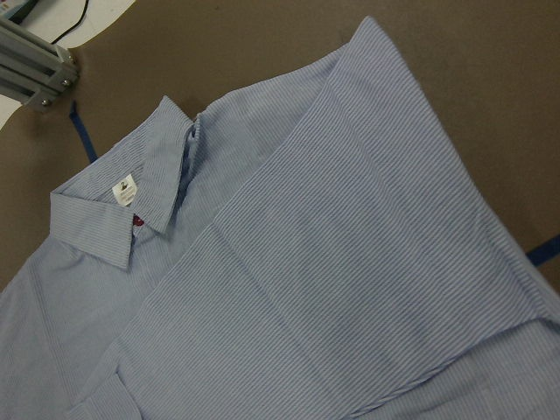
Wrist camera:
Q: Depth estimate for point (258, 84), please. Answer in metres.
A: About 0.347 metres
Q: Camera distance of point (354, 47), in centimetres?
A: About 30.1 centimetres
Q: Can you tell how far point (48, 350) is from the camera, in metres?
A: About 0.396 metres
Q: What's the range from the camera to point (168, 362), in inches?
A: About 13.5 inches
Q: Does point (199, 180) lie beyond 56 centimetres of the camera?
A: No
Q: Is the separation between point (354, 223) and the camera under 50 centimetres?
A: Yes
